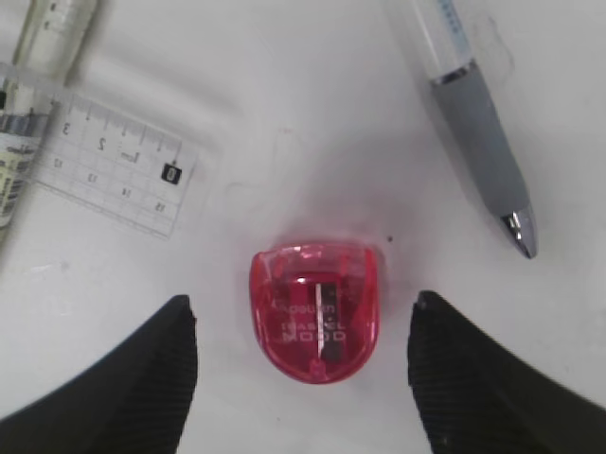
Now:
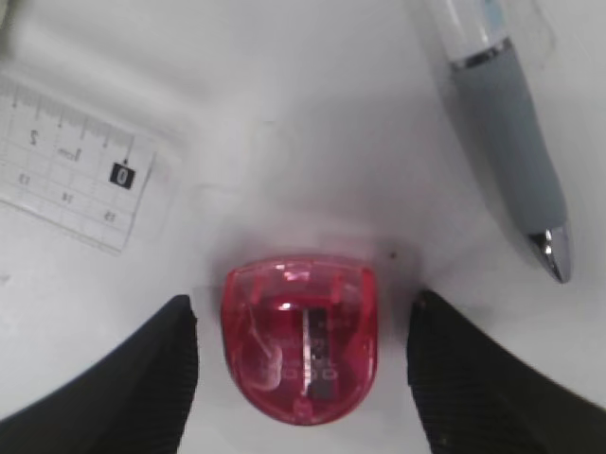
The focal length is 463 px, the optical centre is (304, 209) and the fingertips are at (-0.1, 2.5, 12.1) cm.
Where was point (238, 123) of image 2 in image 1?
[262, 131]
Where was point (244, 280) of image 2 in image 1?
[268, 259]
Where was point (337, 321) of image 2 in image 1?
[344, 290]
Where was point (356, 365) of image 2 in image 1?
[361, 329]
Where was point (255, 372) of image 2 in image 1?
[277, 336]
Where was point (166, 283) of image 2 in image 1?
[203, 265]
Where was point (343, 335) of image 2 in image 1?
[349, 303]
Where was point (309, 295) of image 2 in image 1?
[321, 270]
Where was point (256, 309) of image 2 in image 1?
[278, 283]
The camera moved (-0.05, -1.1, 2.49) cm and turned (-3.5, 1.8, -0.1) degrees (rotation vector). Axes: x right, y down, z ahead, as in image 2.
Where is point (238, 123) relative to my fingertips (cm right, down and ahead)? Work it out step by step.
In image 1: (262, 131)
Lens distortion: small
With the camera's turn undone = (262, 131) rotated by (3.5, -1.8, 0.1) degrees = (247, 101)
Shift in y = 101 − 123 = -22 px
Pixels from centre = 101 − 209 = -108 px
Depth = (focal length × move down − pixels from centre × move ahead) / shift = (463 × (-1.1) − (-108) × 2.49) / (-22) = (-509.3 − (-268.92)) / (-22) = -240.38 / (-22) = 10.9 cm
Right of the camera = (x − centre x) × depth / focal length = (238 − 304) × 10.9 / 463 = -1.6 cm
Down from the camera = (y − centre y) × depth / focal length = (123 − 209) × 10.9 / 463 = -2.0 cm
From the fingertips = (right, down, depth) − fingertips = (-1.6, -2.0, 10.9) − (-0.1, 2.5, 12.1) = (-1.5, -4.5, -1.2) cm
Between the fingers? no
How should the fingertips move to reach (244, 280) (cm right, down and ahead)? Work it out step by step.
In image 1: (268, 259)
Lens distortion: small
With the camera's turn undone = (268, 259) rotated by (3.5, -1.8, 0.1) degrees = (253, 231)
Shift in y = 231 − 280 = -49 px
Pixels from centre = 231 − 209 = 22 px
Depth = (focal length × move down − pixels from centre × move ahead) / shift = (463 × (-1.1) − 22 × 2.49) / (-49) = (-509.3 − 54.78) / (-49) = -564.08 / (-49) = 11.5 cm
Right of the camera = (x − centre x) × depth / focal length = (244 − 304) × 11.5 / 463 = -1.5 cm
Down from the camera = (y − centre y) × depth / focal length = (280 − 209) × 11.5 / 463 = 1.8 cm
From the fingertips = (right, down, depth) − fingertips = (-1.5, 1.8, 11.5) − (-0.1, 2.5, 12.1) = (-1.4, -0.7, -0.6) cm
Between the fingers? yes
